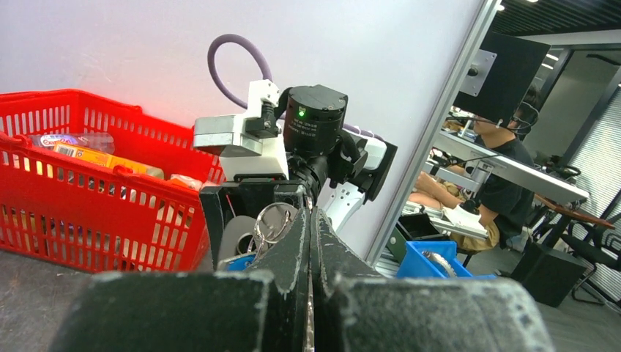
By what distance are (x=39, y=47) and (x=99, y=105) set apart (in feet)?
0.540

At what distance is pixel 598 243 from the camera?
3.247m

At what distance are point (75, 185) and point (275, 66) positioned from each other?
1.479 ft

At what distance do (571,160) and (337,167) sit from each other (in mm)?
4981

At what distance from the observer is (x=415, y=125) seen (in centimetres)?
77.9

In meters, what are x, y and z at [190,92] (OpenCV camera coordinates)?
(-0.291, -0.195, 0.734)

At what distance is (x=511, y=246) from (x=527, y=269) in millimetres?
1078

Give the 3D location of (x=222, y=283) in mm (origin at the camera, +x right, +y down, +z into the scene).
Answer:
(-10, 11, 33)

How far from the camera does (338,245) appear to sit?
0.325ft

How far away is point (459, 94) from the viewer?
89.6 centimetres

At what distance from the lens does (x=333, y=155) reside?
1.193 ft

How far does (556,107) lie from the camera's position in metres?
4.366

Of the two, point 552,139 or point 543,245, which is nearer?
point 543,245

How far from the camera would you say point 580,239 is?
3364mm

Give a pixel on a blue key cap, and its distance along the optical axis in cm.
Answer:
(237, 261), 25.4 cm

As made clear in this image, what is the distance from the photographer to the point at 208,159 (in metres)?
0.769

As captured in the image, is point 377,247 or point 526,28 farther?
point 526,28

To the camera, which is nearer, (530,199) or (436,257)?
(436,257)
